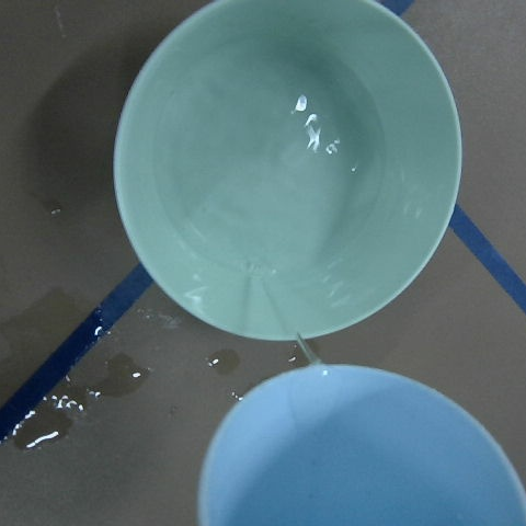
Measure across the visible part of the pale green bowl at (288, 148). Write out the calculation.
Physical span ≈ 12.0 cm
Edges: (114, 169), (459, 169)
Span in the image = 459 - 114 = 345 px
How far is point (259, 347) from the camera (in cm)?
23.4
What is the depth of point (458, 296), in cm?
25.5
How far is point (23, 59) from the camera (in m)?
0.176
